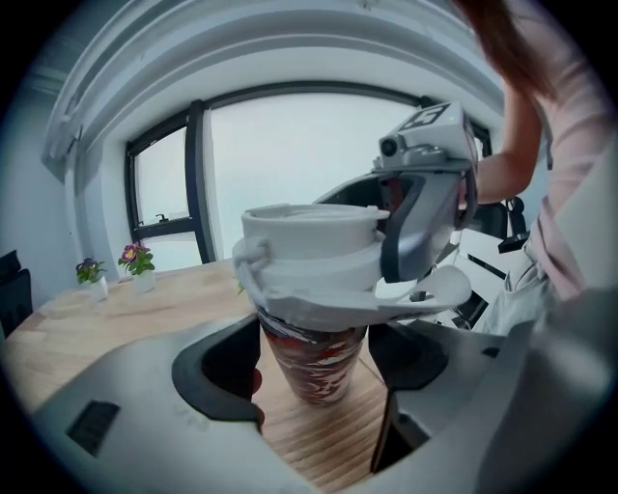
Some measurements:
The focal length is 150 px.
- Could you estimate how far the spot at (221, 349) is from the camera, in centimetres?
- Close to 6.2 centimetres.
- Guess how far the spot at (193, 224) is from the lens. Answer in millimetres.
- That's 850 millimetres.
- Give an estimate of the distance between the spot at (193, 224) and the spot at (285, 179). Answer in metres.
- That's roughly 0.712 metres.
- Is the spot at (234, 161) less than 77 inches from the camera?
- yes
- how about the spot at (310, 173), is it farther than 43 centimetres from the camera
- yes
